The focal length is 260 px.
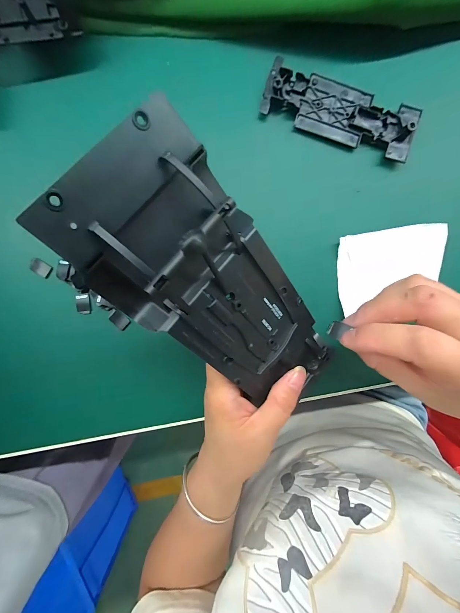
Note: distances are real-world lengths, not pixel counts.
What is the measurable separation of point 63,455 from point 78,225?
478 millimetres

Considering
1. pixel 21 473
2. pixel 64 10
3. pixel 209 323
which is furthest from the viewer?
pixel 21 473

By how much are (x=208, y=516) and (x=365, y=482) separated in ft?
0.43

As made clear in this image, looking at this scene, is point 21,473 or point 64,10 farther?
point 21,473

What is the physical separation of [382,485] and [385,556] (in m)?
0.04

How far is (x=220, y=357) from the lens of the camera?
0.471 feet

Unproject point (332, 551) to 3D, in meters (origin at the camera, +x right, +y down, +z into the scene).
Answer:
(0.073, 0.175, 0.177)

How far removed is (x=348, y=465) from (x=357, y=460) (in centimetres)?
1.3

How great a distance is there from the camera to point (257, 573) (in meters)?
0.18

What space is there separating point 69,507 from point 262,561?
1.120 feet

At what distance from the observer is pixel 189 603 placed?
0.21m

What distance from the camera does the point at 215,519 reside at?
20.6 cm

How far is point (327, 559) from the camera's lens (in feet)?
0.57

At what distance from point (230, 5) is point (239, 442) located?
308 mm

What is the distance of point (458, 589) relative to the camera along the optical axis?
140 mm

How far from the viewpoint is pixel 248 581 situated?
179mm

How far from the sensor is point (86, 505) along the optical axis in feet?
1.39

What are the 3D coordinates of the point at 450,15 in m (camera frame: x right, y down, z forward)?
(0.168, -0.219, 0.206)

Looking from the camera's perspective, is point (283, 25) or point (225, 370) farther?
point (283, 25)

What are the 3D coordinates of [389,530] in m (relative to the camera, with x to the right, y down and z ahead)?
(0.112, 0.157, 0.174)

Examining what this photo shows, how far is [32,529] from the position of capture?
0.31 m

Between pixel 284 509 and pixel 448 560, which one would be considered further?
pixel 284 509

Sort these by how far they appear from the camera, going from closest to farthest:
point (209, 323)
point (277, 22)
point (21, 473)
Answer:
point (209, 323) → point (277, 22) → point (21, 473)
